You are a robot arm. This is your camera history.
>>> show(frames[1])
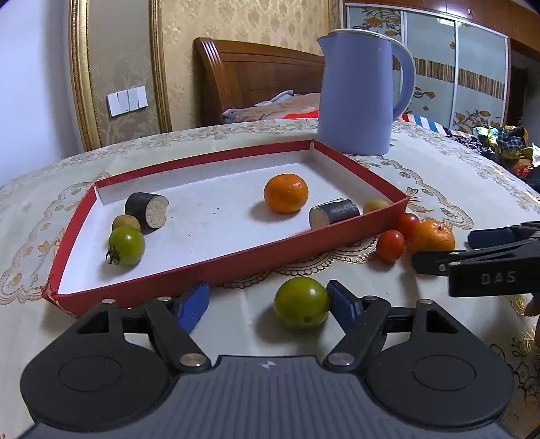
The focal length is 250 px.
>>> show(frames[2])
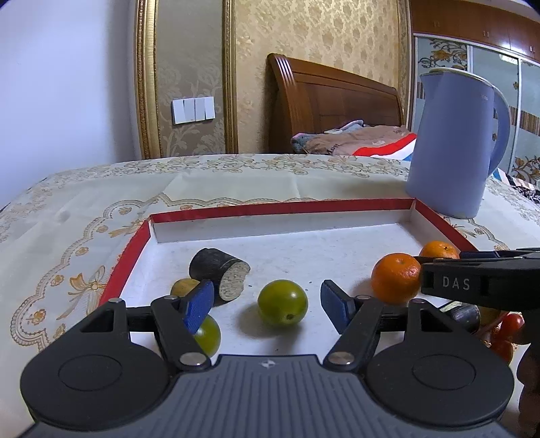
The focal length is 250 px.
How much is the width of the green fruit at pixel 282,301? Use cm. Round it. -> Maybe 3 cm.
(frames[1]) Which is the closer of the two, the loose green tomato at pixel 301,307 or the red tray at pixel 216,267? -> The loose green tomato, by the look of it.
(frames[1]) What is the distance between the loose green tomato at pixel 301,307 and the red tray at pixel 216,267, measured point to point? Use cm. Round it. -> Roughly 6 cm in a straight line.
